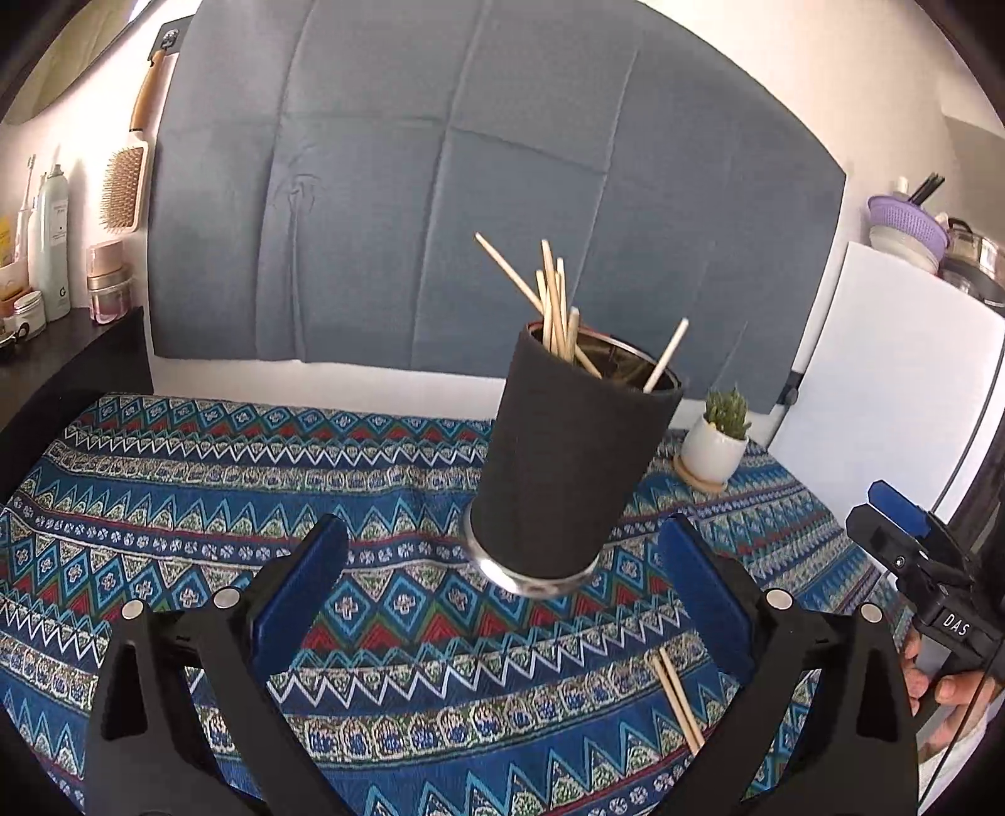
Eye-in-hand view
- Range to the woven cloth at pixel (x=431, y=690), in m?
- Approximately 0.173 m.
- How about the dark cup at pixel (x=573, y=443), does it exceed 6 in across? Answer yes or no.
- No
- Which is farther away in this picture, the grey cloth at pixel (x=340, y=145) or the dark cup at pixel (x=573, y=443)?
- It's the grey cloth.
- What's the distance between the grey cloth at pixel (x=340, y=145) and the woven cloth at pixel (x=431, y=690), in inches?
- Estimated: 19.3 in.
